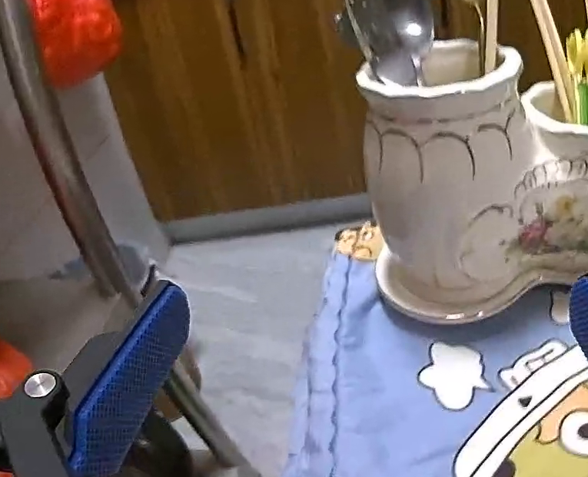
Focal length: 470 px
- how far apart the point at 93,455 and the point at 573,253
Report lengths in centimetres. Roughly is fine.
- 26 cm
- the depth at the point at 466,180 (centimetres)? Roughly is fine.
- 21 cm
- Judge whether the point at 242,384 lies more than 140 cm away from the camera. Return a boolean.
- False
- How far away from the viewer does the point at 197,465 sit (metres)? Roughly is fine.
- 0.69 m
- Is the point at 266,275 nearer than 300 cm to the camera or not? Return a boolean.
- True
